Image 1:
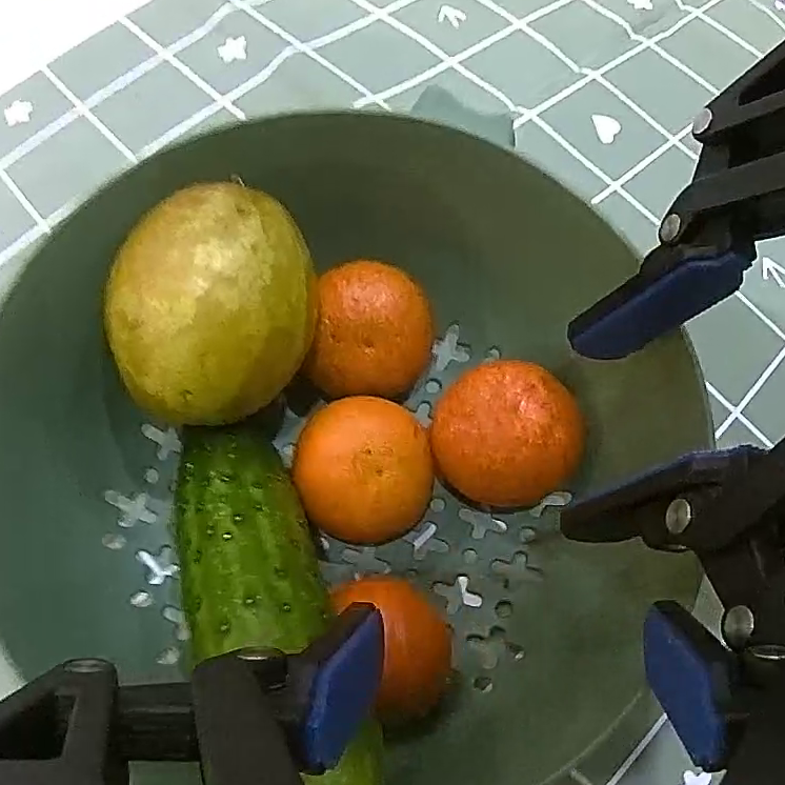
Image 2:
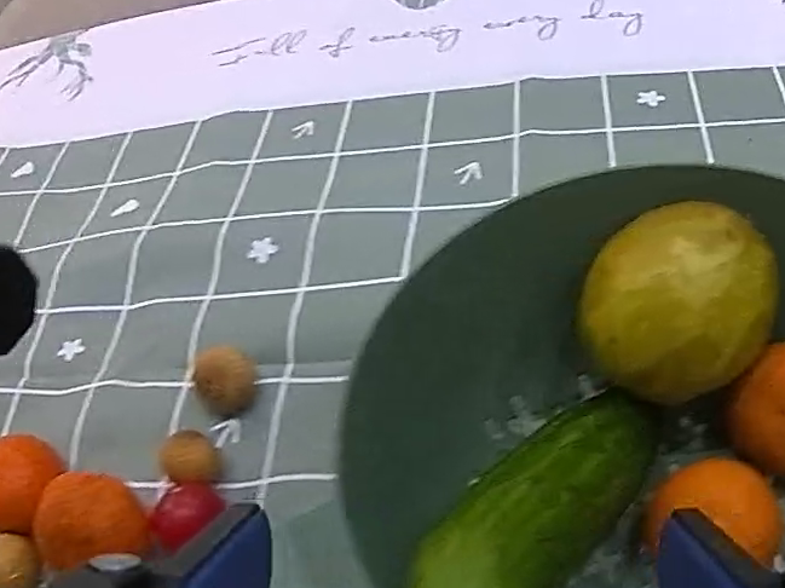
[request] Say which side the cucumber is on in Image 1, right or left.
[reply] Left
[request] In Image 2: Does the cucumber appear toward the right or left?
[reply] Right
